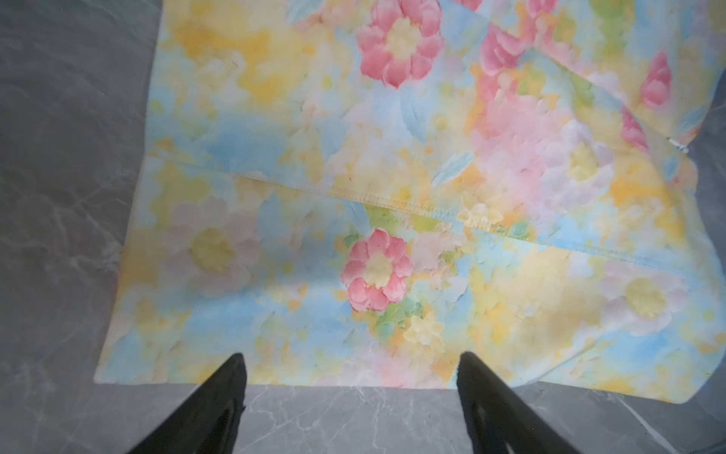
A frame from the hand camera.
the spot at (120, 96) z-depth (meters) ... 0.128
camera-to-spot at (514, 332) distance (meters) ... 0.176
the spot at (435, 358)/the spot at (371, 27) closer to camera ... spot at (371, 27)
